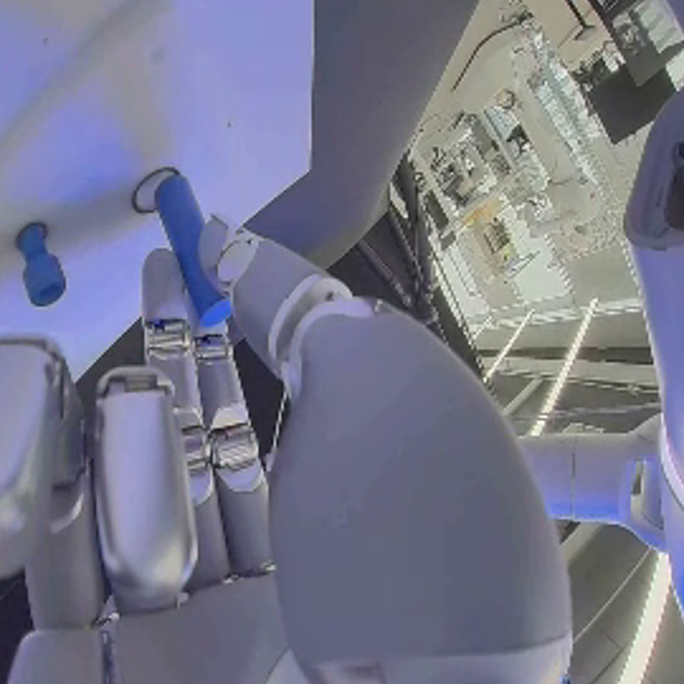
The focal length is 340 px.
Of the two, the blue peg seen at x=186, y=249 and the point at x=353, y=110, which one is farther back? the point at x=353, y=110
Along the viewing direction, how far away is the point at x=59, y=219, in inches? 3.5 inches
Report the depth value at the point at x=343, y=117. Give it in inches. 8.0 inches
